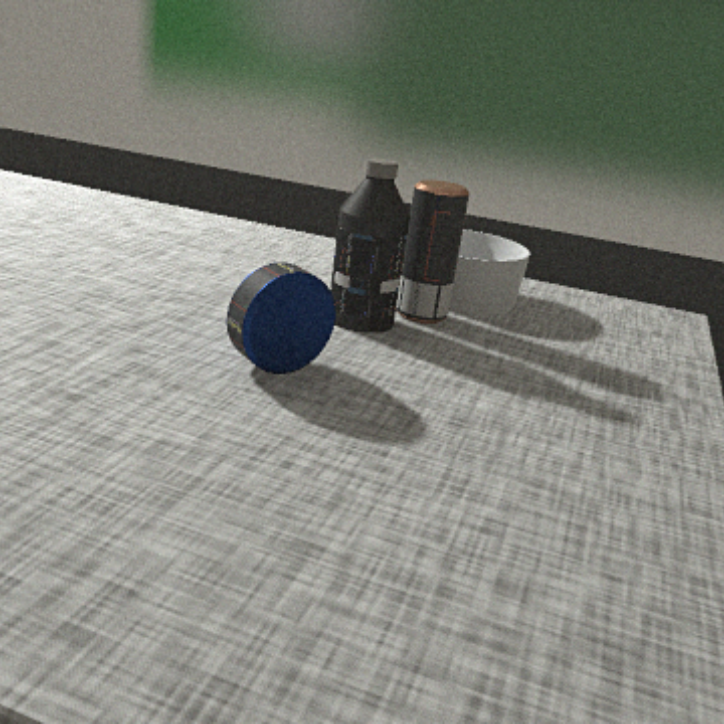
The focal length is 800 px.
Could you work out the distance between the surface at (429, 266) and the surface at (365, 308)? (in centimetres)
8.1
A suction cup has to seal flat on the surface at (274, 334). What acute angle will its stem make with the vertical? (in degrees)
90
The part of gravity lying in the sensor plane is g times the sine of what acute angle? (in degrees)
68
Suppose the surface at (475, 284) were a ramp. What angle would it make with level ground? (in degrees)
85
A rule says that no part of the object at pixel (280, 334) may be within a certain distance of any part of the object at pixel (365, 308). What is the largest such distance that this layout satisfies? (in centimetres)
7.8
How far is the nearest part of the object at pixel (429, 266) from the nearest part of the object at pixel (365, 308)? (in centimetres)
1.3
